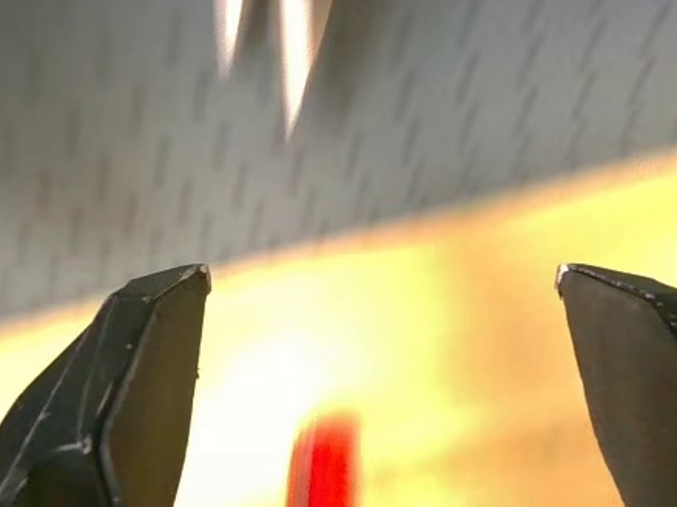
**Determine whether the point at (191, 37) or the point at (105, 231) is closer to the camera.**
the point at (191, 37)

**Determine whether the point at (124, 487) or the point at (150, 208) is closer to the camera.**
the point at (124, 487)

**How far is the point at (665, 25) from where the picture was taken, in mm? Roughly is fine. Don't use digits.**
two hundred twenty-eight millimetres

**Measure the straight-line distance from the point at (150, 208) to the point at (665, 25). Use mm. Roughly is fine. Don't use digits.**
two hundred twenty millimetres

